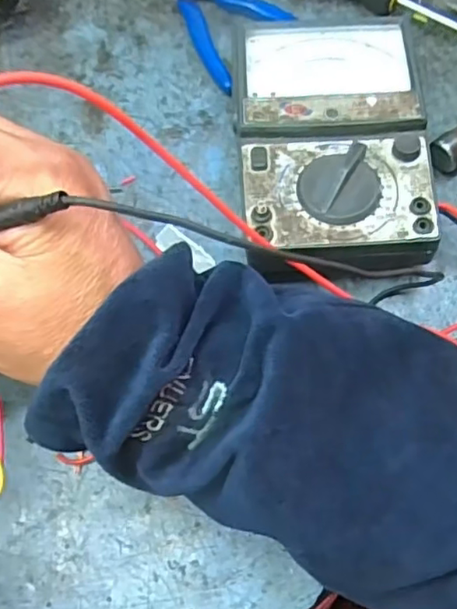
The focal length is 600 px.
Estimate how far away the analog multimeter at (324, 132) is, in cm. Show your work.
Endpoints: (366, 19), (366, 269)
Physical size ≈ 15.4 cm
Apparent size = 269 - 19 = 250 px
Distance = focal length · physical size / apparent size = 600 · 15.4 / 250 = 37.0 cm
